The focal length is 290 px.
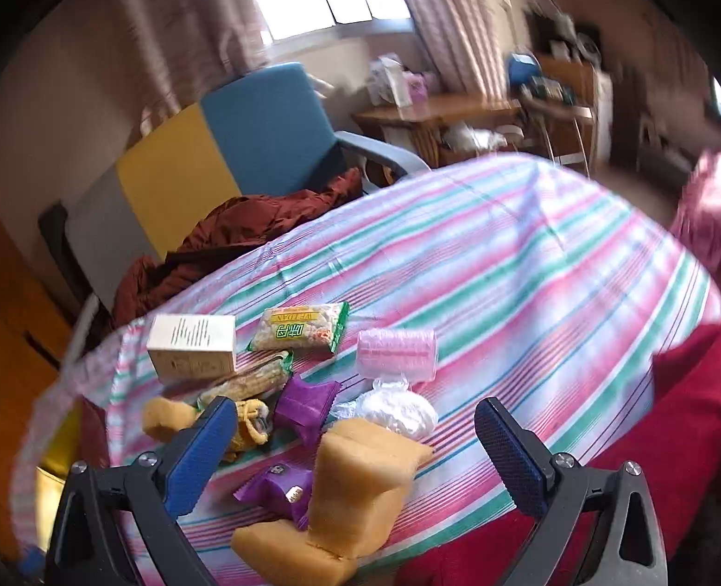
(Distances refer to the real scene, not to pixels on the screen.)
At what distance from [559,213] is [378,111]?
0.946 metres

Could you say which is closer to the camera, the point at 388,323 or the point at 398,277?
the point at 388,323

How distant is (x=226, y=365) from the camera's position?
0.887ft

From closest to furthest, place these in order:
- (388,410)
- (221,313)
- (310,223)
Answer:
(388,410)
(221,313)
(310,223)

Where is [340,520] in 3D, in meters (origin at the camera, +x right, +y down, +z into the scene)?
(-0.011, 0.125, 0.121)

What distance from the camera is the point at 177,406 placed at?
0.203 m

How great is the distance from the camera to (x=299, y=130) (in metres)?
0.845

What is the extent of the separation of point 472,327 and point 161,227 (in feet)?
3.355

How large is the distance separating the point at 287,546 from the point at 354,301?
255 mm

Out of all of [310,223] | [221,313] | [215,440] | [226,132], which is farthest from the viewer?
[226,132]

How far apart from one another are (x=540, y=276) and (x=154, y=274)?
75.0 centimetres

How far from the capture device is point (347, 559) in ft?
0.353

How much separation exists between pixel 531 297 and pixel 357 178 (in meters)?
0.521

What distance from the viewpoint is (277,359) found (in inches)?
10.02

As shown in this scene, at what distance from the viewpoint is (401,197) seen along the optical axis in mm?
463

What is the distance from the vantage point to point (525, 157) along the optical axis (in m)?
0.489

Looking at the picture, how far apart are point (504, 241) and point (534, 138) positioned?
1.479m

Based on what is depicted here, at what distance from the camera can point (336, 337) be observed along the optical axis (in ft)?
0.932

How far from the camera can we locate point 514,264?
0.298 meters

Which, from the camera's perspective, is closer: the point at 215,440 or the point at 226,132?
the point at 215,440

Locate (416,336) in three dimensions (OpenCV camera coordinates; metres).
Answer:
(0.046, 0.035, 0.228)

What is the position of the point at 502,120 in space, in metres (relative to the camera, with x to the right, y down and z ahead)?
(0.589, -0.731, 0.923)

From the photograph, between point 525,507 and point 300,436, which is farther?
point 300,436
